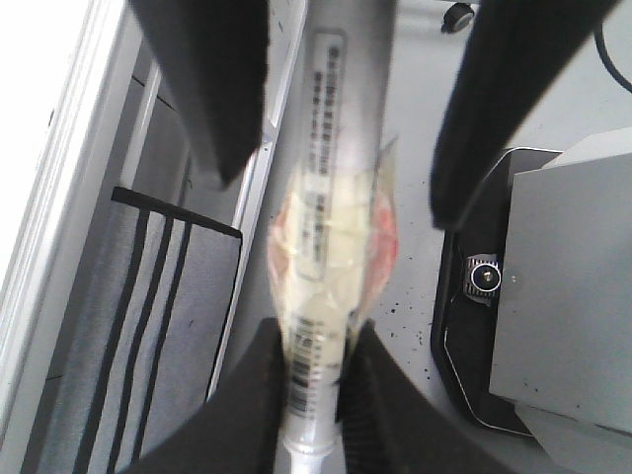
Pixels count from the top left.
the spot at pixel <455, 180> z distance from camera:
8 centimeters.
nearest to cam (the spot at pixel <203, 412>|the spot at pixel <84, 405>):
The spot at pixel <203, 412>.
camera-to-spot at pixel <35, 304> distance:
26 centimeters.
depth reading for the spot at pixel <107, 424>:
40 centimeters.
camera distance the spot at pixel <396, 79> minus the spot at pixel <390, 175>:
101 centimeters.
